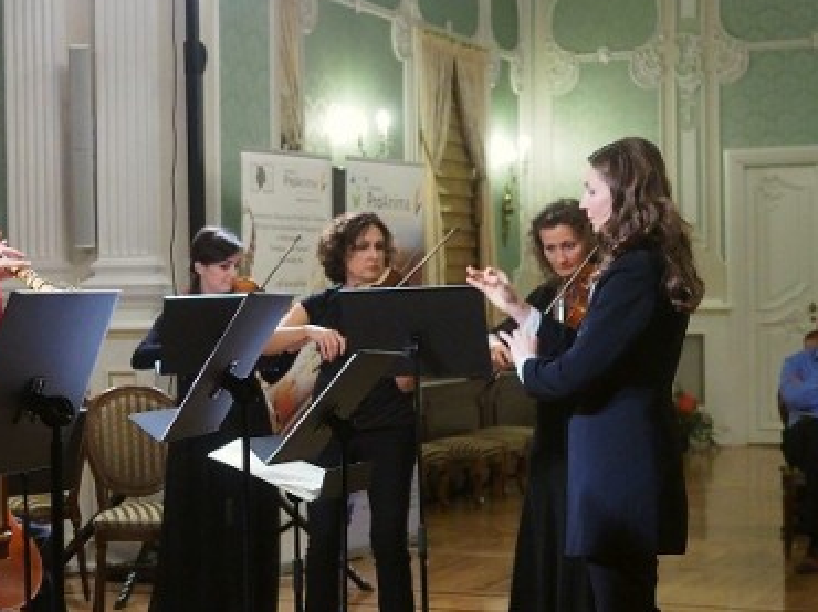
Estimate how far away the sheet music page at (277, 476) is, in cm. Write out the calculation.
Edges: (214, 450), (324, 489)
Physical size ≈ 27.1 cm
Apparent size = √((324 - 214)² + (489 - 450)²) = 117 px
Focal length ≈ 1710 px
Distance from the camera = focal length · physical size / apparent size = 1710 · 27.1 / 117 = 396.1 cm
